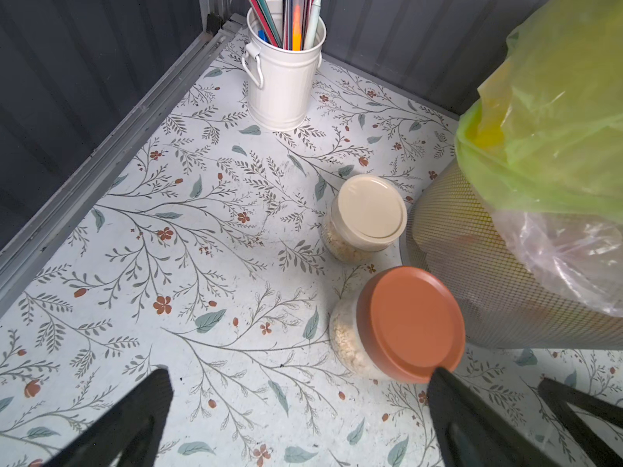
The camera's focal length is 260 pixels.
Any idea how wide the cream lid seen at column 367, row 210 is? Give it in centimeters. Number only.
7.7
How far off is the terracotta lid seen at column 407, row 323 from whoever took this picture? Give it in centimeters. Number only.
19.7
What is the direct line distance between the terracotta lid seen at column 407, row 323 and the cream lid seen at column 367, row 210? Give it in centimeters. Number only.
11.7
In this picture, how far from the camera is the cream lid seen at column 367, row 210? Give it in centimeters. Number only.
27.6
